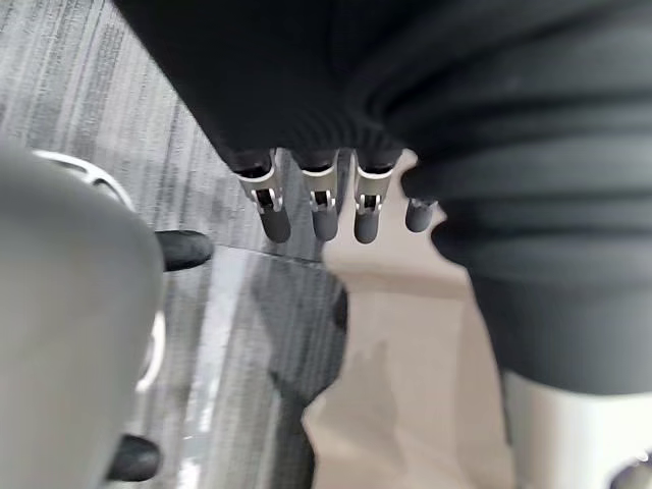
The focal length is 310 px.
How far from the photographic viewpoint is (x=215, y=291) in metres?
0.528

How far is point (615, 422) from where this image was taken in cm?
6.0

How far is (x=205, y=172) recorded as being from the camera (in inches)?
20.45

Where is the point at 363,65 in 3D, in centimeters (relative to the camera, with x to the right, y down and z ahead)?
(0.5, -3.5, 5.8)

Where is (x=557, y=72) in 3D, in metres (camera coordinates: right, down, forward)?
(0.033, -0.026, 0.045)

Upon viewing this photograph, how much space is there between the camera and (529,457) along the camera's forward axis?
0.072 meters

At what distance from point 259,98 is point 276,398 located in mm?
587

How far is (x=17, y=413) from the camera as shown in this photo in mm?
131

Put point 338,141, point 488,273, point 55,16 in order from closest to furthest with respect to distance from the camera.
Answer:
point 488,273, point 338,141, point 55,16

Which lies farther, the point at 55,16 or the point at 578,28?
the point at 55,16

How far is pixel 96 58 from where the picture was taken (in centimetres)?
46.6

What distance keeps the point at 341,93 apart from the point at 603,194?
52 millimetres

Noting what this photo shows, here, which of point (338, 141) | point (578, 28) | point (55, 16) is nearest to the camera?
point (578, 28)

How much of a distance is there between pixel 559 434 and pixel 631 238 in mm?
43

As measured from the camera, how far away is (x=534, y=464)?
7.1 centimetres

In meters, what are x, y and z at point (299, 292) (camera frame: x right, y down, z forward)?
(-0.066, 0.073, 0.577)

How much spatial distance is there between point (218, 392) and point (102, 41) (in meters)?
0.590

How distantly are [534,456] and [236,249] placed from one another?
0.520m

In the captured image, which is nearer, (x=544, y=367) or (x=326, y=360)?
(x=544, y=367)

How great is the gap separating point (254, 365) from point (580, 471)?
0.547 metres

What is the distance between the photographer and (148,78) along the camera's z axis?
1.606ft

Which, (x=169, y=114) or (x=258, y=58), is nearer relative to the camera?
(x=258, y=58)

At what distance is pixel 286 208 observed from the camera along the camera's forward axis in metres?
0.567
